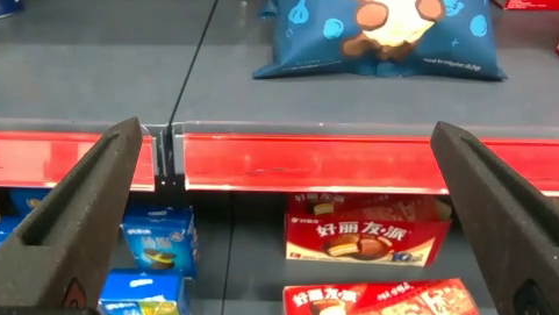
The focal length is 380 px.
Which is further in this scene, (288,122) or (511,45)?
(511,45)

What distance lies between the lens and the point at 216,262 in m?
0.680

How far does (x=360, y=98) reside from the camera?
311 mm

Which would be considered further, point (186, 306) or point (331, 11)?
point (186, 306)

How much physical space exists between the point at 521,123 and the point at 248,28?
0.921ft

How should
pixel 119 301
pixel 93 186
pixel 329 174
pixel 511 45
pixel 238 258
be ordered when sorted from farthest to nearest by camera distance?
pixel 238 258
pixel 119 301
pixel 511 45
pixel 329 174
pixel 93 186

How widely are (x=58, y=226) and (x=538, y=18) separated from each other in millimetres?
554

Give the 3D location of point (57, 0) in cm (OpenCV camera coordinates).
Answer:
(-29.1, -20.6, 48.0)

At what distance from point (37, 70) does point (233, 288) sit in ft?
1.489

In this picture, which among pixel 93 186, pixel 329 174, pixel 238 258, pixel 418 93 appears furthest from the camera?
pixel 238 258

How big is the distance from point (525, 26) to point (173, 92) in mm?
403

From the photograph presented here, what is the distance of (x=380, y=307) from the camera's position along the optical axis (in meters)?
0.507

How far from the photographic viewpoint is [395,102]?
30.6 cm

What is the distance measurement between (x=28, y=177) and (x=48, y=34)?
20.4 cm

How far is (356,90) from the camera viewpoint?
32.2 cm

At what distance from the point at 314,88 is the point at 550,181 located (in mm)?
186

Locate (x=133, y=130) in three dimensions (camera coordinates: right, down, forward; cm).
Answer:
(-4.5, -0.8, 11.6)

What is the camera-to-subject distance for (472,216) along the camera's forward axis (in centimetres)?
10.4

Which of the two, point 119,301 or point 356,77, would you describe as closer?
point 356,77

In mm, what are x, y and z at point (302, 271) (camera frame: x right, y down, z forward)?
(40, 197, 673)

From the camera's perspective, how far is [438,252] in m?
0.708

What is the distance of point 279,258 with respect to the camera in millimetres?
690

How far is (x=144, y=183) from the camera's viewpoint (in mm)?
280
